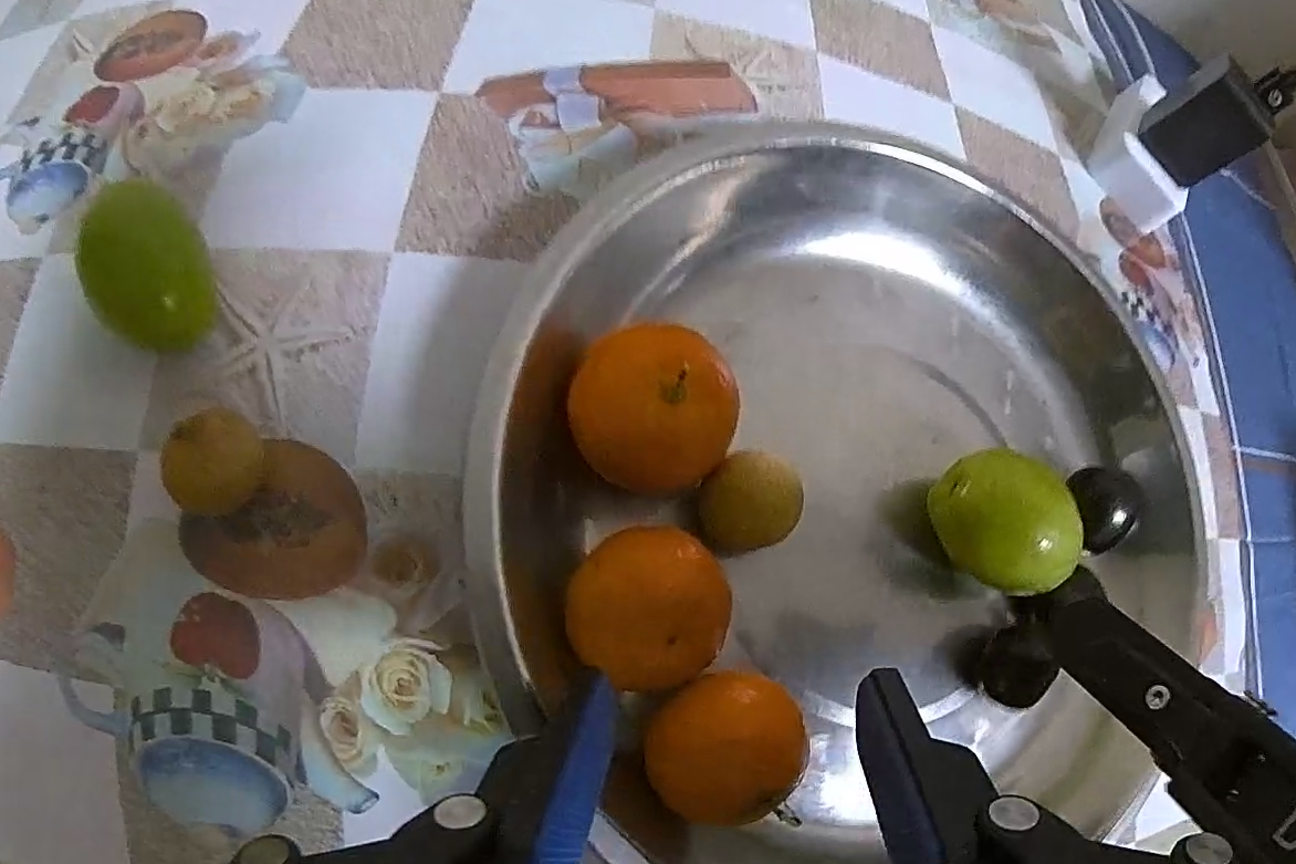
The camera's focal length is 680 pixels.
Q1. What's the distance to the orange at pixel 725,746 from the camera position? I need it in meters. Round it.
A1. 0.14 meters, roughly.

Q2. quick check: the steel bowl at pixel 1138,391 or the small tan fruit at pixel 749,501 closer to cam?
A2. The small tan fruit, it seems.

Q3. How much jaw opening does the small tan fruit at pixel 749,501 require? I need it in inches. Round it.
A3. About 1 inch.

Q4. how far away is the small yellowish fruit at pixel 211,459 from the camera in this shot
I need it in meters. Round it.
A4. That's 0.12 meters.

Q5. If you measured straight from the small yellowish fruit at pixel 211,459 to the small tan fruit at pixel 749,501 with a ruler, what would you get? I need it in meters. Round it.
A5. It comes to 0.13 meters.

